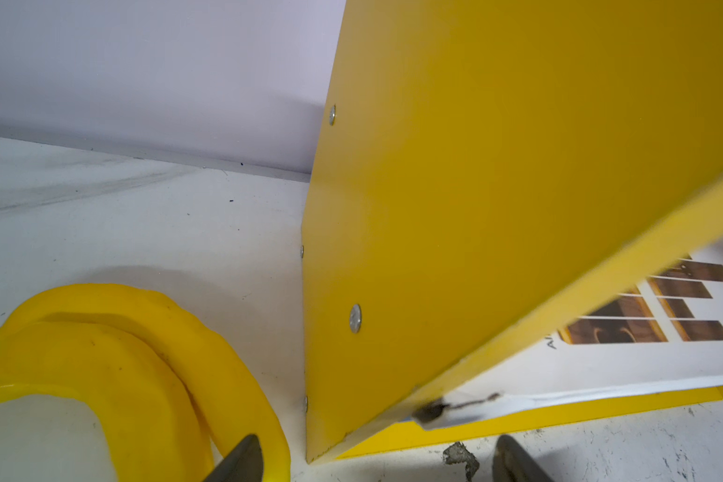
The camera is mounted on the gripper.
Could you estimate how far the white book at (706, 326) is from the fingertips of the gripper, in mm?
Looks like 175 mm.
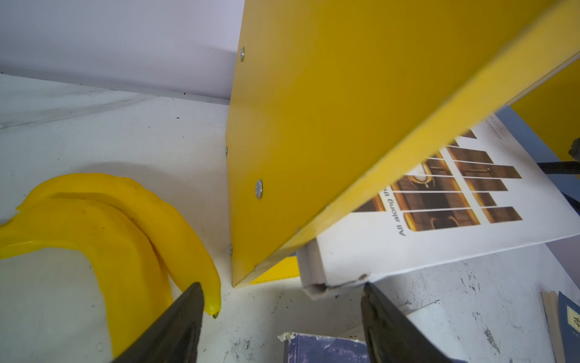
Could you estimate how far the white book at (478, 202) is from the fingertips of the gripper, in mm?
Looks like 156 mm.
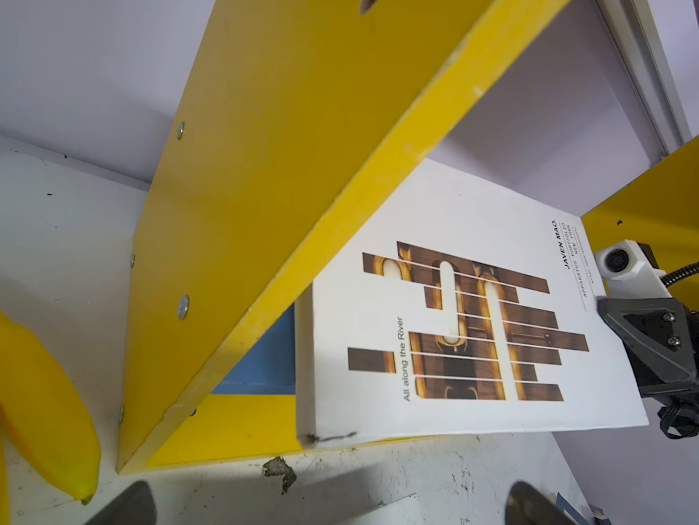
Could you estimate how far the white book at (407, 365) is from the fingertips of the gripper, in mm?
Looks like 78 mm.
